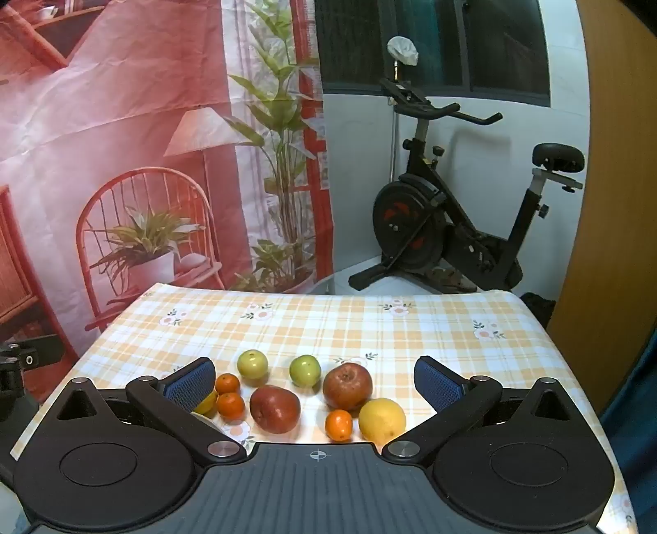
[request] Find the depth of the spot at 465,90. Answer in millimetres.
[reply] Around 1218 mm
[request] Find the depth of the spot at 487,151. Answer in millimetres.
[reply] Around 1179 mm
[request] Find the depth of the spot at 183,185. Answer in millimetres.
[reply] Around 756 mm
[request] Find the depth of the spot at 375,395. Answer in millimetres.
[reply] Around 408 mm
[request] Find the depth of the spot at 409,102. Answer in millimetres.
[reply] Around 1083 mm
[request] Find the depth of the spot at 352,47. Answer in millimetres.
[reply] Around 1404 mm
